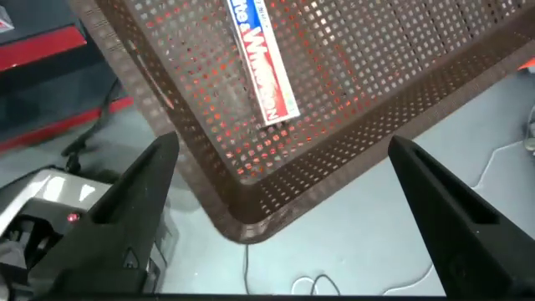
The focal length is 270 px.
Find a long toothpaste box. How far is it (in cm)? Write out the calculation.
Position in the image: (253, 29)
Endpoints: (246, 63), (280, 52)
Size in pixels = √((280 - 246)² + (63 - 52)²) = 36 px
True size ≈ 3.7 cm
Distance from the camera = focal length · true size / size in pixels = 270 · 3.7 / 36 = 27.8 cm
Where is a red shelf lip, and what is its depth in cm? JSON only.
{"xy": [25, 51], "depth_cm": 46.0}
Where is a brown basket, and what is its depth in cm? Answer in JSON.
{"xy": [390, 59], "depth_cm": 33.4}
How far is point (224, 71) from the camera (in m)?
0.306
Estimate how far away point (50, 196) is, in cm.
71.8
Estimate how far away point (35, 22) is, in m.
0.453
